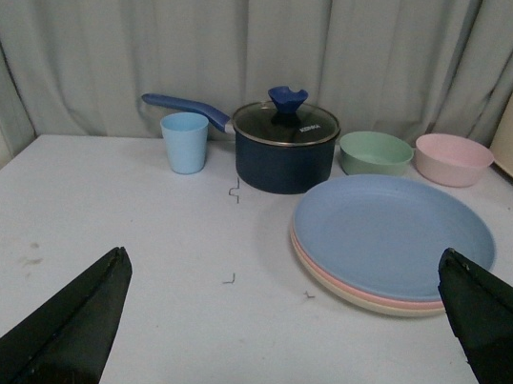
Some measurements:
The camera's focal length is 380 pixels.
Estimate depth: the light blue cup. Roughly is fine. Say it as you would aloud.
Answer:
sixty-four centimetres
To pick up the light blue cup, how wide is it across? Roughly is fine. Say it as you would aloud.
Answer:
six centimetres
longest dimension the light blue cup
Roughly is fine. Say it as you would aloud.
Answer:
ten centimetres
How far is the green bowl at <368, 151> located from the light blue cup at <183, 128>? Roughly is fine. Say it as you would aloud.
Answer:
thirty-three centimetres
